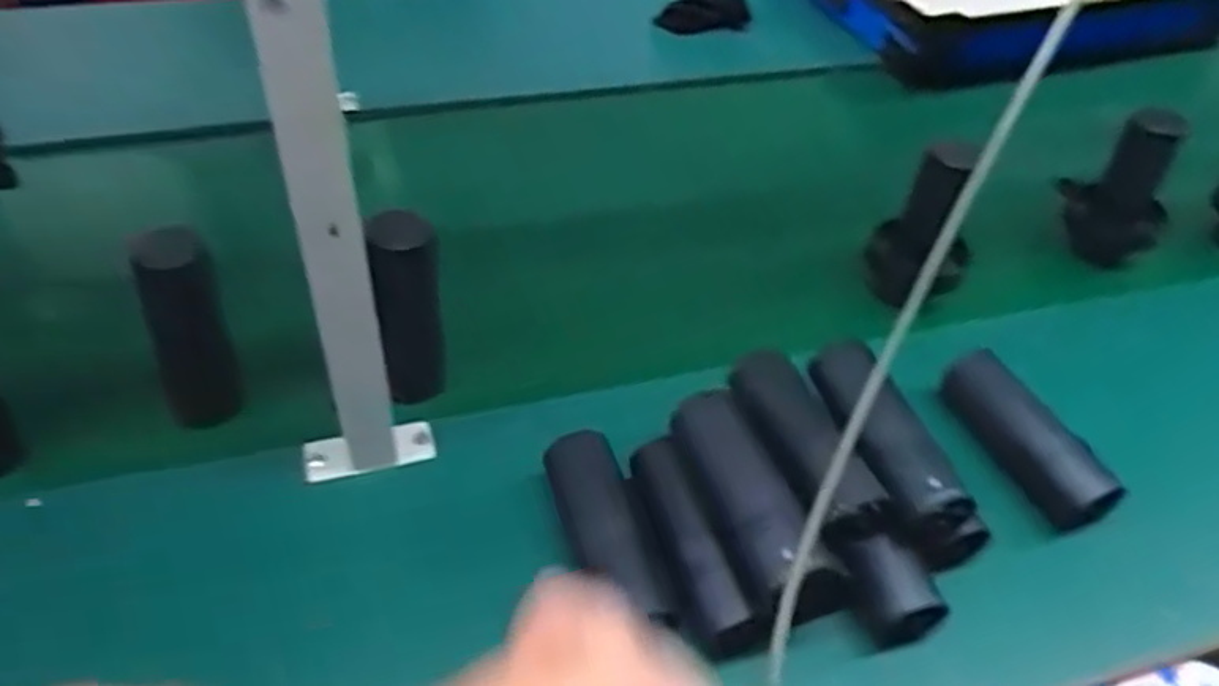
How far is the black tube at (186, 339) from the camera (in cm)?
72.5
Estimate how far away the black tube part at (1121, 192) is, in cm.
98.1
